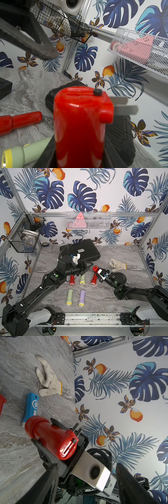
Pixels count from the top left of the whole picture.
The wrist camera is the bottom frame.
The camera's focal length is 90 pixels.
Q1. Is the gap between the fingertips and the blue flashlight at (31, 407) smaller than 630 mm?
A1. Yes.

